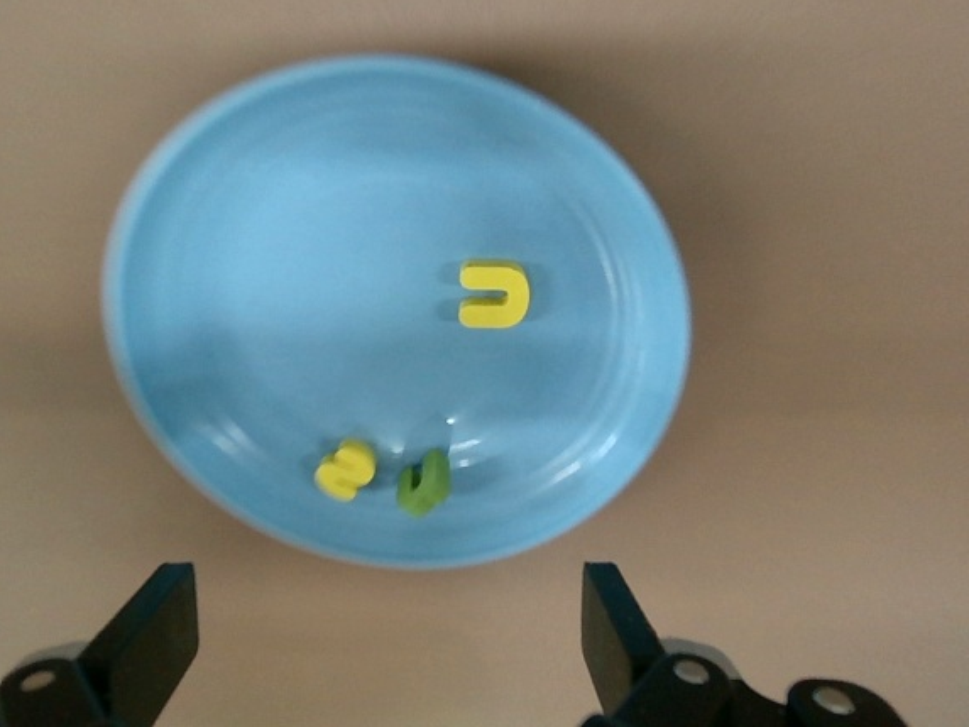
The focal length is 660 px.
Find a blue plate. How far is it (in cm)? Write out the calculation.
Pixel: (159, 220)
Edge pixels: (104, 312), (689, 312)
Size in pixels = 689 - 104 = 585 px
True size ≈ 19.5 cm
Distance from the camera = focal length * true size / size in pixels = 660 * 19.5 / 585 = 22.0 cm
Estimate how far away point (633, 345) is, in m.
0.233
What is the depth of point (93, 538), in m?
0.310
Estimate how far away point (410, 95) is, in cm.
19.7
